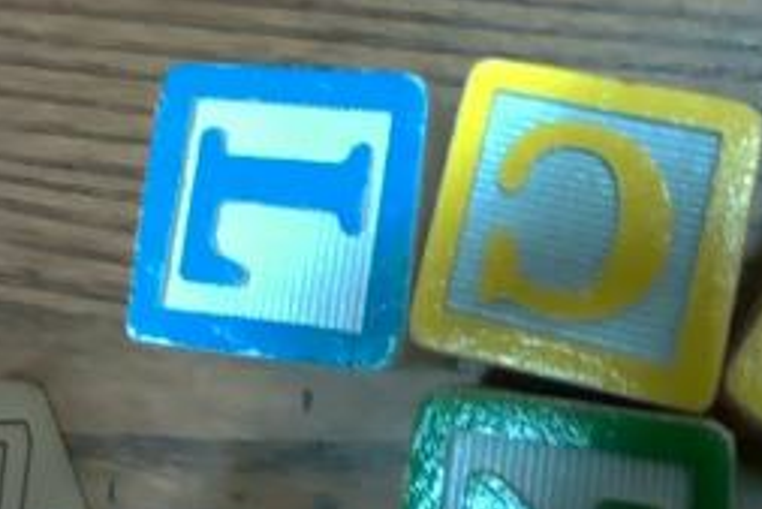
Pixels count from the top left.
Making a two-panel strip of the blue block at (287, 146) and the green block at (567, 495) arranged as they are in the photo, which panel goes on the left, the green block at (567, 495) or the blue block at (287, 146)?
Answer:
The blue block
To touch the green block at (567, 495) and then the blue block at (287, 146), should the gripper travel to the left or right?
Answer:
Left
